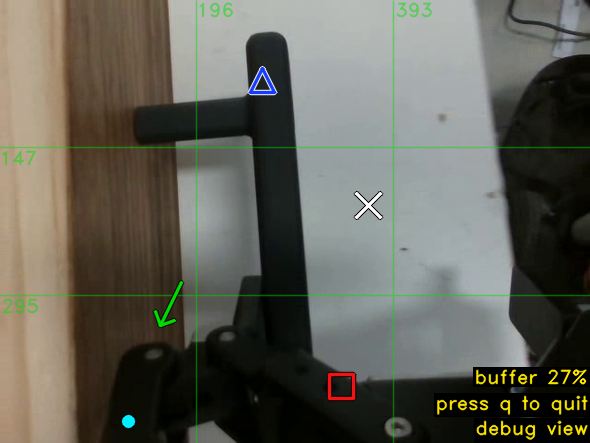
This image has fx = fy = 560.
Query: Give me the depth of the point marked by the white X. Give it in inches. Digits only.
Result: 9.9
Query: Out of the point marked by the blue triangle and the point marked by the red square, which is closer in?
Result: point marked by the red square
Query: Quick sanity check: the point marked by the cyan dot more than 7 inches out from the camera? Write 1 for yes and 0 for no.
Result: 0
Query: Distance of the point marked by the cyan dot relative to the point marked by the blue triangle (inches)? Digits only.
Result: 4.9
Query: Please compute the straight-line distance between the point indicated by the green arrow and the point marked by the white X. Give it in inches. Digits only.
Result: 4.1
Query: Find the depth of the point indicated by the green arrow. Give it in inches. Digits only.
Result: 8.3
